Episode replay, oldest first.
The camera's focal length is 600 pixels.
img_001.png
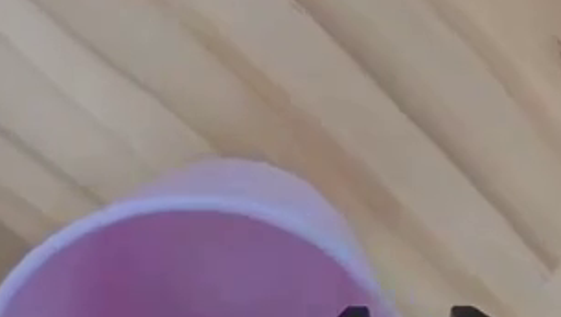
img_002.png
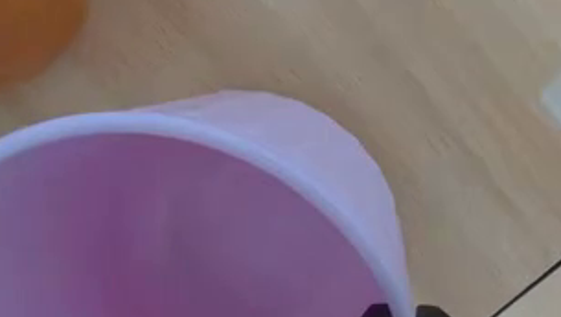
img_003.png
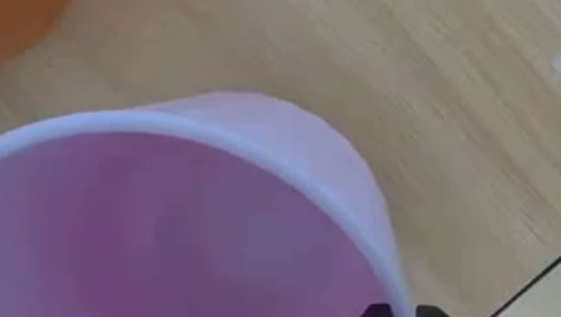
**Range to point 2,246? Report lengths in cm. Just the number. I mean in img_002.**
11.7

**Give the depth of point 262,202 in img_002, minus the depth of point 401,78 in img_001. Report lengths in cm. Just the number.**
-4.4

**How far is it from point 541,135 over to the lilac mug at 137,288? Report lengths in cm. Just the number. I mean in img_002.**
13.3

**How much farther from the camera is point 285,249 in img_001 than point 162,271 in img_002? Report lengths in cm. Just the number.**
3.3

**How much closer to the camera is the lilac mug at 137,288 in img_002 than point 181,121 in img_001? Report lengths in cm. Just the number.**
5.1

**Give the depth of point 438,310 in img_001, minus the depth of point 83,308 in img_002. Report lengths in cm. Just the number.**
7.0

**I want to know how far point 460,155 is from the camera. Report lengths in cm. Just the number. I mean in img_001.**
20.4

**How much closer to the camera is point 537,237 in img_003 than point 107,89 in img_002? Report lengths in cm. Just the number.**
3.1

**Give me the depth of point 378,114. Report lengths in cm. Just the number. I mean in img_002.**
20.3

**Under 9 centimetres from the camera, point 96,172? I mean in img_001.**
No.

